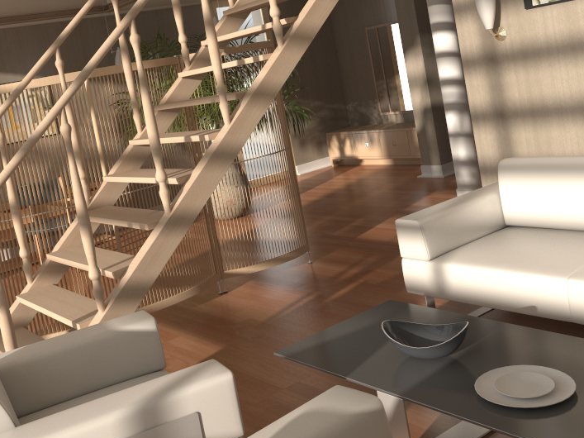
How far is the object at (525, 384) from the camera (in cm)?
231.6
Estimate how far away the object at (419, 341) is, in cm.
270.2
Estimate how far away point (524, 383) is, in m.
2.306
